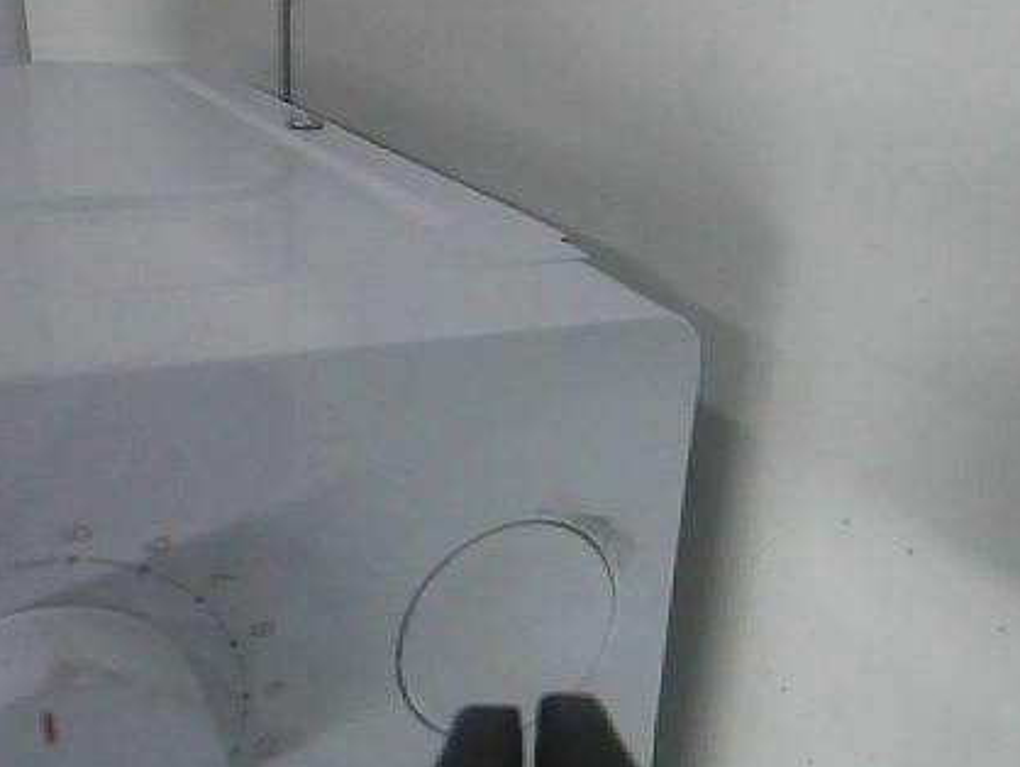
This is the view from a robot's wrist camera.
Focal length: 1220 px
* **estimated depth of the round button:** 16.8 cm
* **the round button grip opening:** 3.4 cm
